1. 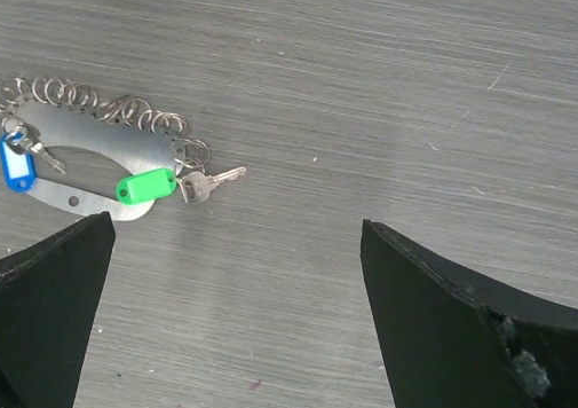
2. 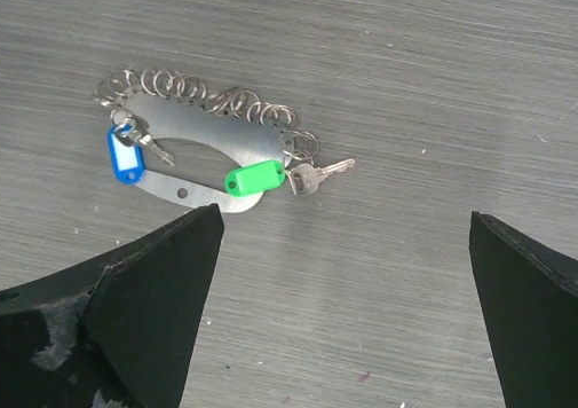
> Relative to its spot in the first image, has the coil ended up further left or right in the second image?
right
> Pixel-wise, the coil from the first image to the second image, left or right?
right
